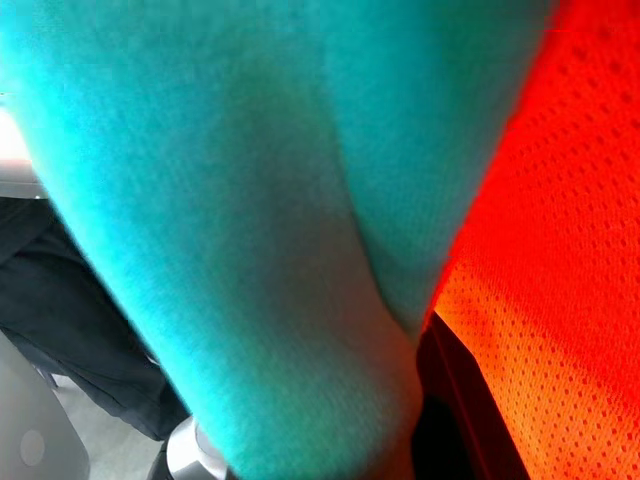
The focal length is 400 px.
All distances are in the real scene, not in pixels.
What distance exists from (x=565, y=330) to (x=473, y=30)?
0.09 meters

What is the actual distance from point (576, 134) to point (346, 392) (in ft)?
0.24

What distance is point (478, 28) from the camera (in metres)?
0.05

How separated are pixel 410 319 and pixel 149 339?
39 millimetres

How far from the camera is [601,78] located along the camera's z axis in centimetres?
7.5

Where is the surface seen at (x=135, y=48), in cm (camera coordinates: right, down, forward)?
(-2.2, -2.3, 4.7)

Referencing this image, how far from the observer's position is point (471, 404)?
0.06m

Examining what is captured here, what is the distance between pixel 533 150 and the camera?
88 mm

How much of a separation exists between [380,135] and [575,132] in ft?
0.18

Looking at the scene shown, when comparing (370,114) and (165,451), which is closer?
(370,114)

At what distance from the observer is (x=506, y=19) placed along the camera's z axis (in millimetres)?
54

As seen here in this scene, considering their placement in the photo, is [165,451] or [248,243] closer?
[248,243]

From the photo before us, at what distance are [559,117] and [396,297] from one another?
0.06 metres

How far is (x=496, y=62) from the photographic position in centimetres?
5.5

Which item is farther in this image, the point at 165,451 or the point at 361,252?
the point at 165,451

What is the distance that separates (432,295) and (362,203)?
20 mm

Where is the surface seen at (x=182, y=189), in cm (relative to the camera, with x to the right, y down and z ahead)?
(-1.7, -0.7, 5.2)

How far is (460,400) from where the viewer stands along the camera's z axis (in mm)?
61

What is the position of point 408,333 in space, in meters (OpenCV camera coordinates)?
(0.015, 0.015, 0.063)

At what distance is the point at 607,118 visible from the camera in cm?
7.8

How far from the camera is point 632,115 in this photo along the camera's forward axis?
7.6cm
